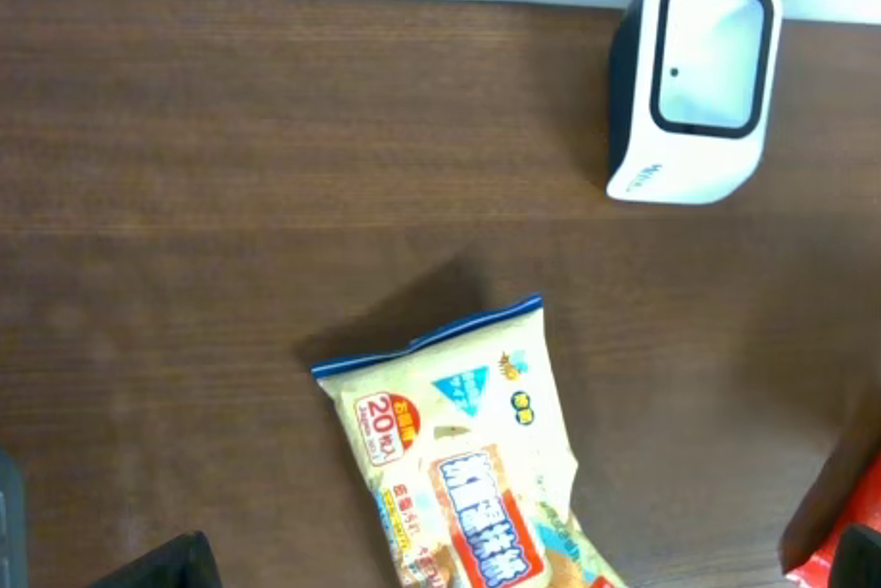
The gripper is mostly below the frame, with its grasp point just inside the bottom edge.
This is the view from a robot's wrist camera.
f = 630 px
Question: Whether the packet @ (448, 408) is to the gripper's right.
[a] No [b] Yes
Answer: [a] No

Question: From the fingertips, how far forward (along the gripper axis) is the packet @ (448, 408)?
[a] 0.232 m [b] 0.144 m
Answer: [a] 0.232 m

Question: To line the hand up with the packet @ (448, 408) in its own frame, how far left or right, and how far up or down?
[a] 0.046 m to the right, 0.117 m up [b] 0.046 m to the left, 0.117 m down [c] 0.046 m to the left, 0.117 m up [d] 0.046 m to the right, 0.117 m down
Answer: [b] 0.046 m to the left, 0.117 m down

